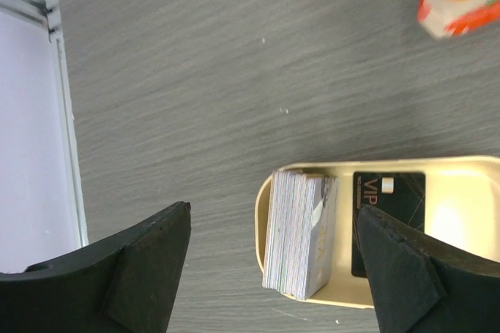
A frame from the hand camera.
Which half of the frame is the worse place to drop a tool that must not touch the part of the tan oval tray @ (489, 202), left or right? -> right
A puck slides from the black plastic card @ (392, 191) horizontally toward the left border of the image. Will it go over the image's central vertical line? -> yes
